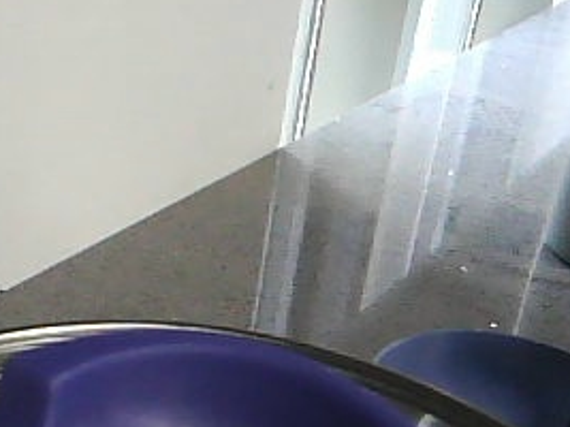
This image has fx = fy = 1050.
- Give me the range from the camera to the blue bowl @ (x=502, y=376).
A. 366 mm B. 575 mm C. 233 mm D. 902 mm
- B
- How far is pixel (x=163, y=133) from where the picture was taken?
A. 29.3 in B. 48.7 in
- A
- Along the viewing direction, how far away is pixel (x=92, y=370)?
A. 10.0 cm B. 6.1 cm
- A
